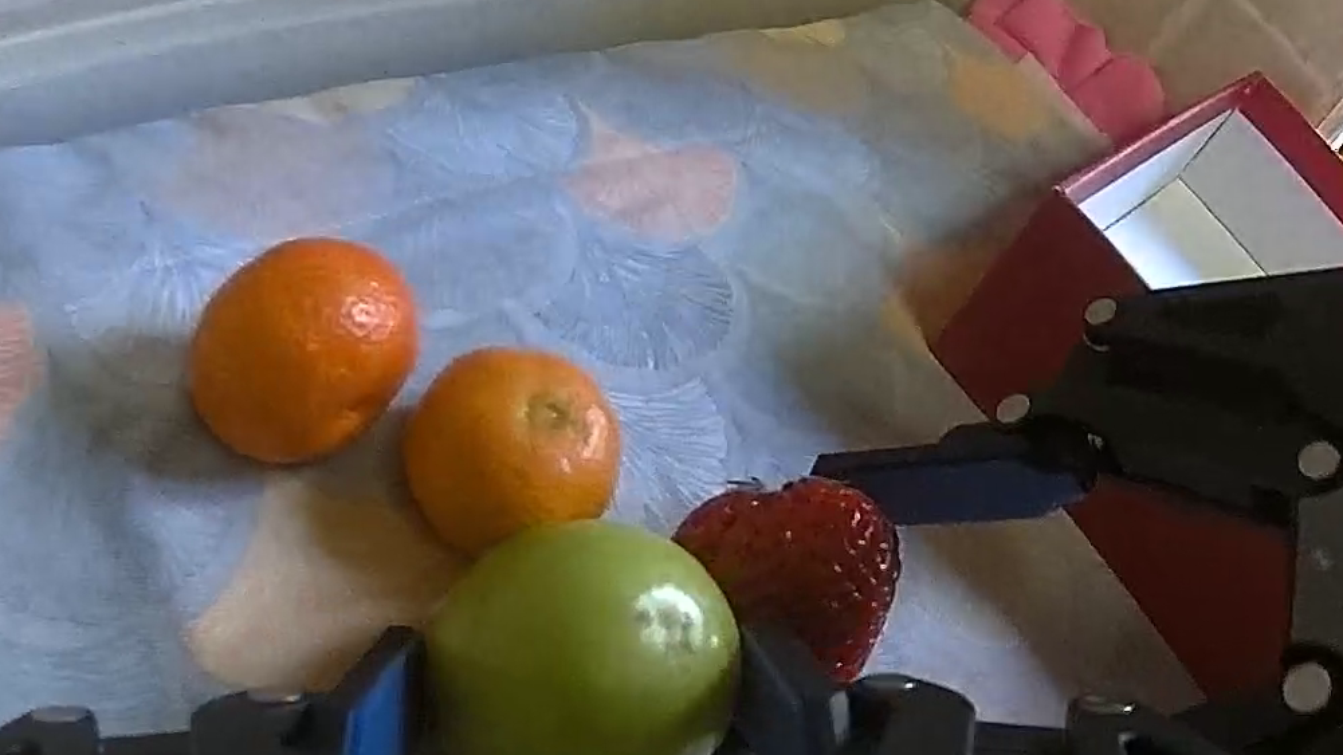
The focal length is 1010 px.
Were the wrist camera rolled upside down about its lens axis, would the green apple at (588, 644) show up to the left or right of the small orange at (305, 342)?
left
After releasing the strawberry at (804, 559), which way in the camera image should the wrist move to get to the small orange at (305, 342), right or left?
left
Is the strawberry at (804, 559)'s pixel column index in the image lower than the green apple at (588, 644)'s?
no
